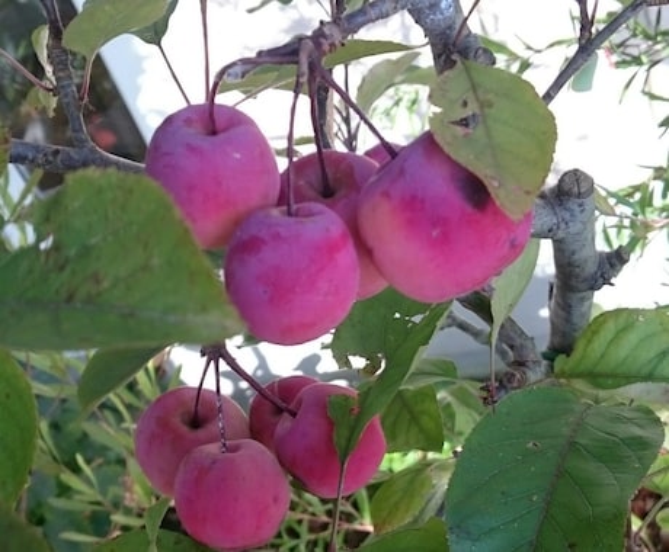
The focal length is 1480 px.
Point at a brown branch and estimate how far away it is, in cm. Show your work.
Pixel: (66, 157)
Endpoints: (9, 151), (143, 166)
Span in pixels = √((143 − 9)² + (166 − 151)²) = 135 px
Actual span ≈ 3.7 cm
Depth = focal length × actual span ÷ span in pixels = 1480 × 3.7 ÷ 135 = 40.6 cm
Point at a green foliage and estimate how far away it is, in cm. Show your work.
Pixel: (495, 131)
Endpoints: (454, 67), (535, 195)
Span in pixels = √((535 − 454)² + (195 − 67)²) = 151 px
Actual span ≈ 3.4 cm
Depth = focal length × actual span ÷ span in pixels = 1480 × 3.4 ÷ 151 = 33.3 cm
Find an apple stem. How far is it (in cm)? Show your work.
Pixel: (319, 132)
Endpoints: (309, 70), (327, 196)
Span in pixels = √((327 − 309)² + (196 − 70)²) = 127 px
Actual span ≈ 2.8 cm
Depth = focal length × actual span ÷ span in pixels = 1480 × 2.8 ÷ 127 = 32.6 cm
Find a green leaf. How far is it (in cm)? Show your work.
Pixel: (386, 346)
Endpoints: (339, 456), (407, 299)
Span in pixels = √((407 − 339)² + (456 − 299)²) = 171 px
Actual span ≈ 5.3 cm
Depth = focal length × actual span ÷ span in pixels = 1480 × 5.3 ÷ 171 = 45.9 cm
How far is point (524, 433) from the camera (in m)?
0.41
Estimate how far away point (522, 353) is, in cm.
52.0
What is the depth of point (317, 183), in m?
0.35
